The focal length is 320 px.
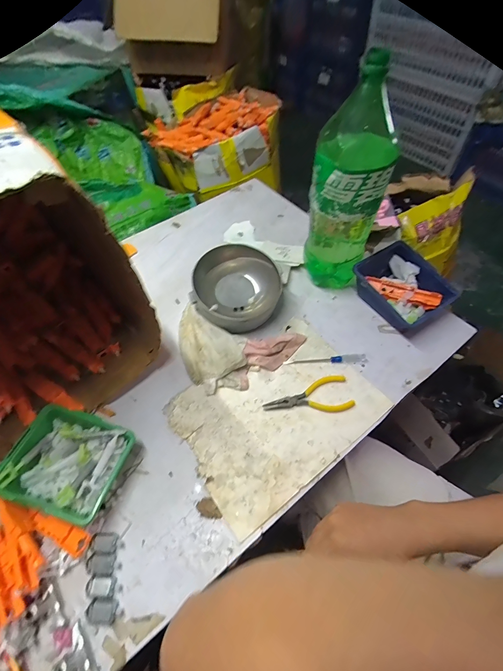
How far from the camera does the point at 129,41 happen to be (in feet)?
2.911

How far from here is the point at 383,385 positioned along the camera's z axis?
475 mm

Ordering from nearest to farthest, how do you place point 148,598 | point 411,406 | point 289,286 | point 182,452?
1. point 148,598
2. point 182,452
3. point 289,286
4. point 411,406

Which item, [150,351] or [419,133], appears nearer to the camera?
[150,351]

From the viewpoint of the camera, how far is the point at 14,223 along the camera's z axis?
51.3cm

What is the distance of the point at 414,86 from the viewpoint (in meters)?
1.338

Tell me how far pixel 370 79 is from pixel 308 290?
12.18 inches

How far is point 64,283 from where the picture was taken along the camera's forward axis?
536 millimetres

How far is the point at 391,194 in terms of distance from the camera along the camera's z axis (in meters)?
0.800

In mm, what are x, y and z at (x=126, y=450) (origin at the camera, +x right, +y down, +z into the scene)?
(-158, 145, 401)

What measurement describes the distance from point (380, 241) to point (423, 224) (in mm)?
78

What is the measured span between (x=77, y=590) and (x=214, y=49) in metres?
1.153

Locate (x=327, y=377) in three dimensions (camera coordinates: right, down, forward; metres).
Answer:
(0.114, 0.063, 0.479)

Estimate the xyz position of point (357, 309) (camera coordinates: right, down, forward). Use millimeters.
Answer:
(186, -45, 559)

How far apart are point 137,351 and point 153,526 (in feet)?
0.778

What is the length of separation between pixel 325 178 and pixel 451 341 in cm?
32.3

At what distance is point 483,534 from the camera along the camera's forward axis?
30.8 cm

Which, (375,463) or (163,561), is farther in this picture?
(375,463)

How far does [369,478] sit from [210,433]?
25.8 centimetres

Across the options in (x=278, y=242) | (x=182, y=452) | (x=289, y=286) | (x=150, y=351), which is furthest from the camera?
(x=278, y=242)

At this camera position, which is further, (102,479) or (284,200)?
(284,200)

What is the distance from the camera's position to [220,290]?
0.549 metres

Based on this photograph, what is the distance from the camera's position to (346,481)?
0.488 metres
